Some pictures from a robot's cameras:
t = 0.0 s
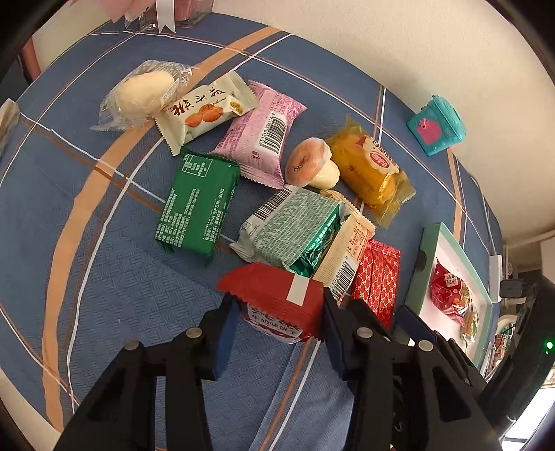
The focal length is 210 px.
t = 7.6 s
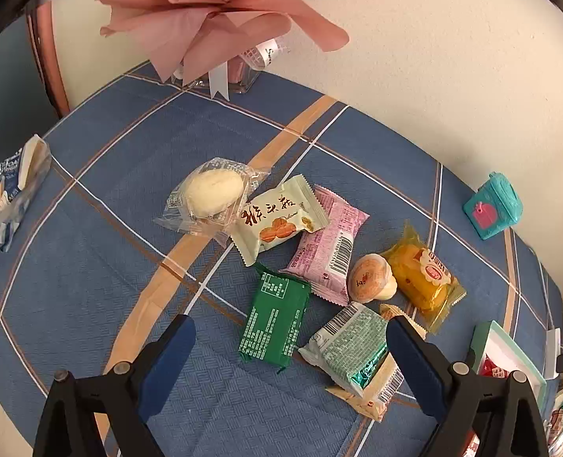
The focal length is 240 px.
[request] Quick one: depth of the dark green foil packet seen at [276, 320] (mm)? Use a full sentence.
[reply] Looking through the camera, the dark green foil packet seen at [276, 320] is about 176 millimetres away.
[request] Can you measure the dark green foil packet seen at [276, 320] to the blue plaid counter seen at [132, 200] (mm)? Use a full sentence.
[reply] As the crow flies, the dark green foil packet seen at [276, 320] to the blue plaid counter seen at [132, 200] is 198 millimetres.
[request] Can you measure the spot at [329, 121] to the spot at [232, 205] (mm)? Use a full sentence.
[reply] The spot at [329, 121] and the spot at [232, 205] are 229 millimetres apart.
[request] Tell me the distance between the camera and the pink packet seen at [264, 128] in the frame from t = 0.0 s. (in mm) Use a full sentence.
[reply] The pink packet seen at [264, 128] in the frame from t = 0.0 s is at a depth of 151 millimetres.
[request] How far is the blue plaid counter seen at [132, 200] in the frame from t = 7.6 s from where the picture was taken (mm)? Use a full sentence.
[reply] In camera coordinates, the blue plaid counter seen at [132, 200] in the frame from t = 7.6 s has a depth of 229 millimetres.
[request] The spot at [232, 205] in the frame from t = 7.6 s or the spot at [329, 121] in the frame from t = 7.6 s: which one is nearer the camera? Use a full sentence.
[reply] Measured from the camera, the closer of the spot at [232, 205] in the frame from t = 7.6 s and the spot at [329, 121] in the frame from t = 7.6 s is the spot at [232, 205] in the frame from t = 7.6 s.
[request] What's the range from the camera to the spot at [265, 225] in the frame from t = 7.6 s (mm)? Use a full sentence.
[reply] In camera coordinates, the spot at [265, 225] in the frame from t = 7.6 s has a depth of 215 millimetres.
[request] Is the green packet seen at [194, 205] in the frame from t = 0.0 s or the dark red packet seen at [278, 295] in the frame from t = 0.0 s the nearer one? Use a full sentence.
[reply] Measured from the camera, the closer of the green packet seen at [194, 205] in the frame from t = 0.0 s and the dark red packet seen at [278, 295] in the frame from t = 0.0 s is the dark red packet.
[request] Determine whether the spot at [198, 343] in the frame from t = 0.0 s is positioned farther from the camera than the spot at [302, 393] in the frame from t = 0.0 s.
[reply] No.
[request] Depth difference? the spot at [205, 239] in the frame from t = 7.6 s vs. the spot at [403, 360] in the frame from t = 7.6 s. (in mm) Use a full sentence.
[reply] From the camera, the spot at [205, 239] in the frame from t = 7.6 s is more distant than the spot at [403, 360] in the frame from t = 7.6 s by 145 millimetres.
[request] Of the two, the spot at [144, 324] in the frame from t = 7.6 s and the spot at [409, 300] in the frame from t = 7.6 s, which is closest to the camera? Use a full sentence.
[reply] Of the spot at [144, 324] in the frame from t = 7.6 s and the spot at [409, 300] in the frame from t = 7.6 s, the one in front from the camera's view is the spot at [144, 324] in the frame from t = 7.6 s.
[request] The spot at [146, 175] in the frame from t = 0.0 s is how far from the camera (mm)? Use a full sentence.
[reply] The distance from the camera to the spot at [146, 175] in the frame from t = 0.0 s comes out to 148 millimetres.
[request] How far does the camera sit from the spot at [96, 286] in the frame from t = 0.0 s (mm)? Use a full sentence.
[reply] The distance between the lens and the spot at [96, 286] in the frame from t = 0.0 s is 120 millimetres.
